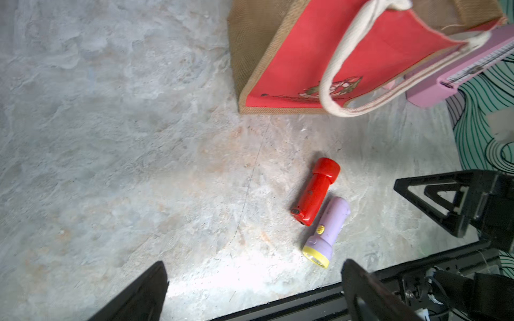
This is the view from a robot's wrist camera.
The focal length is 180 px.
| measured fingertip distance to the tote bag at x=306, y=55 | 223 millimeters |
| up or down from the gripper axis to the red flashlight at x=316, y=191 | down |
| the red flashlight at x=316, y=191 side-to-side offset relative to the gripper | right: 111 millimeters |
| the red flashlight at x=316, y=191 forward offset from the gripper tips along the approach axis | 200 millimeters |
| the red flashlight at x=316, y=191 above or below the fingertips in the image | above |
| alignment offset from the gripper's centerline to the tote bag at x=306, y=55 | right: 65 millimeters; up: 99 millimeters |
